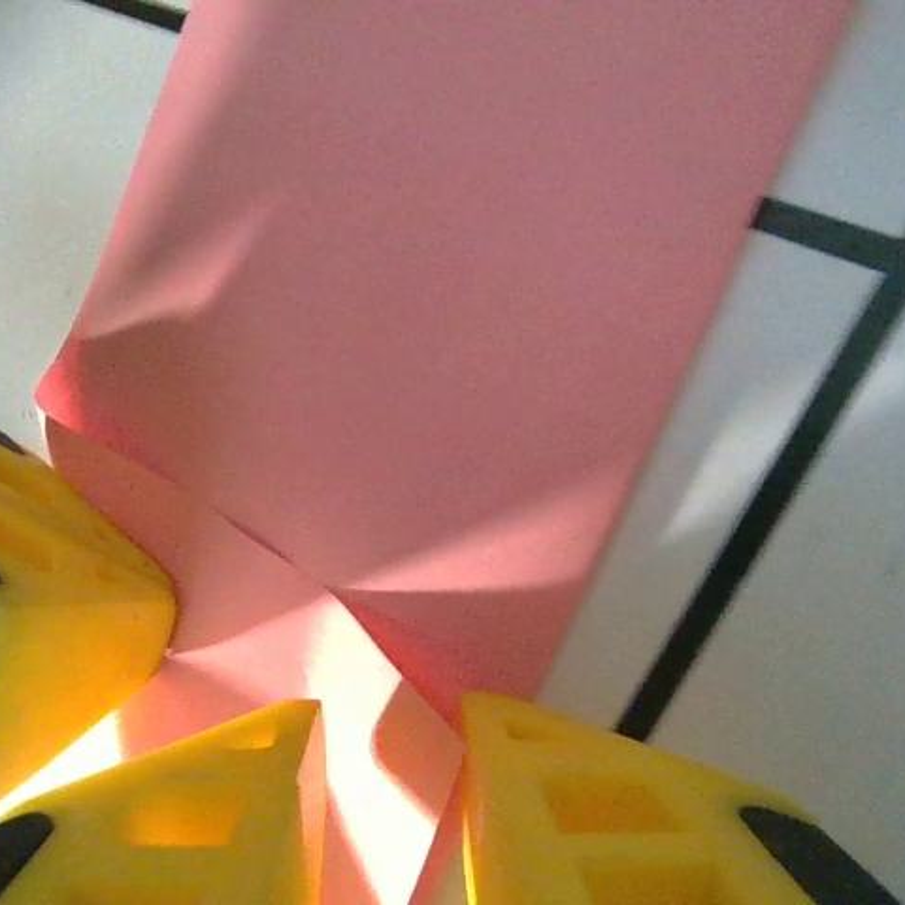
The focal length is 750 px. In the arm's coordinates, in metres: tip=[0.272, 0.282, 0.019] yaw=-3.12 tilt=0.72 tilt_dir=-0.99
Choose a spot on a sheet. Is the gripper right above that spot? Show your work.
Sheet: pixel (466, 281)
Where the gripper would land: (413, 721)
Offset right in the image ≈ 0.011 m
Offset up in the image ≈ 0.059 m
Image right, in the arm's axes = (cos(yaw), sin(yaw)) = (cos(-3.12), sin(-3.12)) = (-1.000, -0.022)
Image up, in the arm's axes = (-sin(yaw), cos(yaw)) = (0.022, -1.000)
Move = offset right × image right + offset up × image up = 0.011 × (-1.000, -0.022) + 0.059 × (0.022, -1.000) = (-0.010, -0.059) m
Goal = tip + move = (0.272, 0.282) + (-0.010, -0.059) = (0.262, 0.223) m
Distance to move = √((-0.010)² + (-0.059)²) = 0.060 m
Lined up (within 0.02 m)? 0.060 ≥ 0.02, so no
